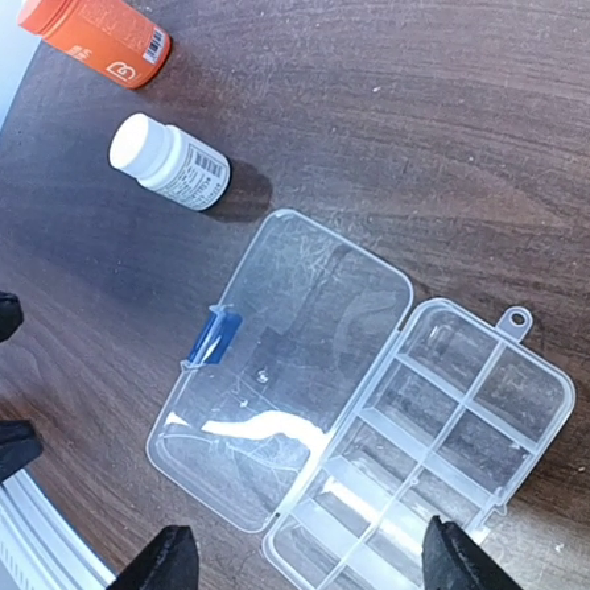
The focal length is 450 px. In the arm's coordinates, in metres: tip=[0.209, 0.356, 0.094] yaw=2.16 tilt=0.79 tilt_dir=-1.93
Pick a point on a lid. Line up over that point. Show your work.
Lid: pixel (305, 317)
Spot straight below the gripper: (415, 484)
Gap right in the image ≈ -0.047 m
Gap up in the image ≈ 0.071 m
Image right, in the arm's axes = (cos(yaw), sin(yaw)) = (cos(2.16), sin(2.16)) = (-0.556, 0.831)
Image up, in the arm's axes = (-sin(yaw), cos(yaw)) = (-0.831, -0.556)
Move = gap right × image right + gap up × image up = -0.047 × (-0.556, 0.831) + 0.071 × (-0.831, -0.556) = (-0.033, -0.079) m
Target = tip + move = (0.209, 0.356) + (-0.033, -0.079) = (0.176, 0.277) m
Distance to move = √((-0.033)² + (-0.079)²) = 0.086 m
Lined up already (within 0.02 m)? 0.086 ≥ 0.02, so no
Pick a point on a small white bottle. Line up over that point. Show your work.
Small white bottle: pixel (173, 165)
Spot straight below the gripper: (415, 484)
Gap right in the image ≈ -0.092 m
Gap up in the image ≈ 0.141 m
Image right, in the arm's axes = (cos(yaw), sin(yaw)) = (cos(2.16), sin(2.16)) = (-0.556, 0.831)
Image up, in the arm's axes = (-sin(yaw), cos(yaw)) = (-0.831, -0.556)
Move = gap right × image right + gap up × image up = -0.092 × (-0.556, 0.831) + 0.141 × (-0.831, -0.556) = (-0.066, -0.155) m
Target = tip + move = (0.209, 0.356) + (-0.066, -0.155) = (0.143, 0.201) m
Distance to move = √((-0.066)² + (-0.155)²) = 0.168 m
Lined up already (within 0.02 m)? 0.168 ≥ 0.02, so no
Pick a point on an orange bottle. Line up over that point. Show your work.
Orange bottle: pixel (98, 28)
Spot straight below the gripper: (415, 484)
Gap right in the image ≈ -0.159 m
Gap up in the image ≈ 0.264 m
Image right, in the arm's axes = (cos(yaw), sin(yaw)) = (cos(2.16), sin(2.16)) = (-0.556, 0.831)
Image up, in the arm's axes = (-sin(yaw), cos(yaw)) = (-0.831, -0.556)
Move = gap right × image right + gap up × image up = -0.159 × (-0.556, 0.831) + 0.264 × (-0.831, -0.556) = (-0.131, -0.279) m
Target = tip + move = (0.209, 0.356) + (-0.131, -0.279) = (0.078, 0.077) m
Distance to move = √((-0.131)² + (-0.279)²) = 0.308 m
Lined up already (within 0.02 m)? 0.308 ≥ 0.02, so no
